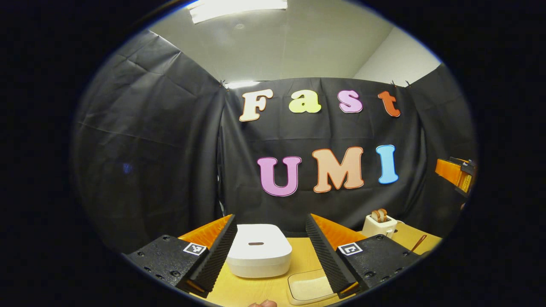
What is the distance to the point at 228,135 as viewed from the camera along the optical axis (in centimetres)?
96.9

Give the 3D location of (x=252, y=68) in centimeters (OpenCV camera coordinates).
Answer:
(-33.0, -160.1, 175.2)

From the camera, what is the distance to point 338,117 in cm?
80.5

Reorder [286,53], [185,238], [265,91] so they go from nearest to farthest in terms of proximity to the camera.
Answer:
[185,238]
[265,91]
[286,53]

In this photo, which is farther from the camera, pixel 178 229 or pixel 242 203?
pixel 242 203

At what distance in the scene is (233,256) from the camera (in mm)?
291

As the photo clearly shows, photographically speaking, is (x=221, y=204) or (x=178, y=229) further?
(x=221, y=204)

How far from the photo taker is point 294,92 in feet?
3.052

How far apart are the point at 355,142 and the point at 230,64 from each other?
7.131 ft

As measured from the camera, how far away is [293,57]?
1.508 m

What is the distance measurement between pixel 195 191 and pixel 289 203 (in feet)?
1.962

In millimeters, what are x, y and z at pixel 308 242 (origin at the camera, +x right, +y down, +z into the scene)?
(189, 528, 570)

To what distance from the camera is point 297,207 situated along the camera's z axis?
0.801 m

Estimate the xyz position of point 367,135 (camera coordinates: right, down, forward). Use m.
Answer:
(0.630, -0.153, 0.736)

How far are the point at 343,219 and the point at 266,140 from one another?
799mm

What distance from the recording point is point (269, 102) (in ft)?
3.213

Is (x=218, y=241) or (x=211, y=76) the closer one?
(x=218, y=241)

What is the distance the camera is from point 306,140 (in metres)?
0.835

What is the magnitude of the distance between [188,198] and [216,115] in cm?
70.8

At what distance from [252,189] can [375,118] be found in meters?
1.029

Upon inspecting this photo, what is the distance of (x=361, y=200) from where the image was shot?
694 millimetres

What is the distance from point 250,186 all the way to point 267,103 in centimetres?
71.1

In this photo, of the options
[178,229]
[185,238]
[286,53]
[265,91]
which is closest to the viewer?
[185,238]
